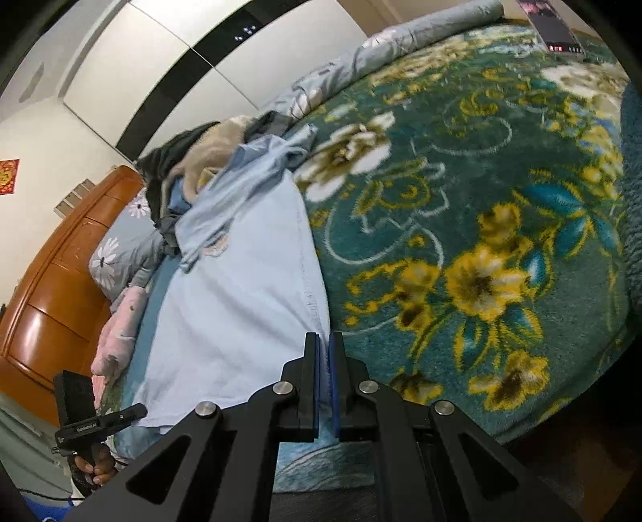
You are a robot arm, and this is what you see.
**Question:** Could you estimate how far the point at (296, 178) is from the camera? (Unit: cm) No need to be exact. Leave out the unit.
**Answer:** 30

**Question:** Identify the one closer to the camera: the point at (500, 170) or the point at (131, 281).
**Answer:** point at (500, 170)

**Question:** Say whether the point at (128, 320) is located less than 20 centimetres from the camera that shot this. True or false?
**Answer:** false

